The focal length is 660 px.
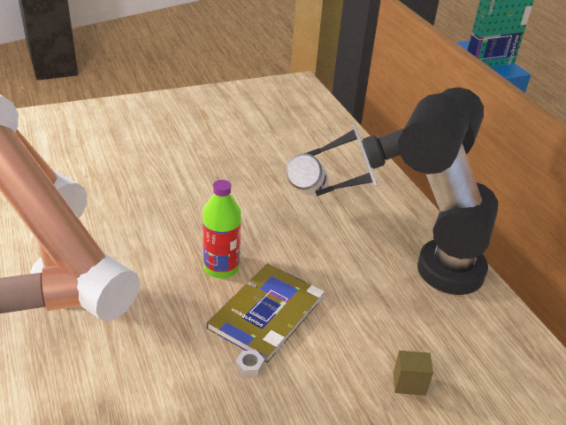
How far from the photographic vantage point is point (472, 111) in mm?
1170

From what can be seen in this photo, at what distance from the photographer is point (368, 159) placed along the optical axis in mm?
1214

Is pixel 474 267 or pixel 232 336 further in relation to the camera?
pixel 474 267

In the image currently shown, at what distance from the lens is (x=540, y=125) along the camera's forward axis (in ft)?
4.42

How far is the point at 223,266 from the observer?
1.17 metres

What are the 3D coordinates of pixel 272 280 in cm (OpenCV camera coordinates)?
(-1.8, 12.0, 117.4)

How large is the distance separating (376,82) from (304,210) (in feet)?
2.37

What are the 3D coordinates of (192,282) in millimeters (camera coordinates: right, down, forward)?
(-161, 125, 1178)

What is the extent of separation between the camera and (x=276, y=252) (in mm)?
1255

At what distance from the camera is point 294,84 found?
5.878 feet

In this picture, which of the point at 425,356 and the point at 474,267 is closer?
the point at 425,356

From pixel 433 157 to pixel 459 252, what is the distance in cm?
19.2

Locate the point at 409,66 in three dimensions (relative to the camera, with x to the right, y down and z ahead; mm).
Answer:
(337, -390, 1758)

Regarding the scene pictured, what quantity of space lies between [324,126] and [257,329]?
69.8 cm

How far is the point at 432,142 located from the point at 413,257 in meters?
0.30

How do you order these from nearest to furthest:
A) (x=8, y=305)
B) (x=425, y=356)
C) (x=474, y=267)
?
(x=8, y=305), (x=425, y=356), (x=474, y=267)

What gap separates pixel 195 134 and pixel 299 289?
566mm

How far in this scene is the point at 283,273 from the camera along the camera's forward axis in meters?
1.19

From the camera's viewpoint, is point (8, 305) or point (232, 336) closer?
point (8, 305)

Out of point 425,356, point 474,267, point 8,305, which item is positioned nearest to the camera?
point 8,305

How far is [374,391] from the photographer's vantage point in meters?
1.02

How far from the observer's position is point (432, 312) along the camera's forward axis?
115.8cm

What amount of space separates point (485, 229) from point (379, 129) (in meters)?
0.92
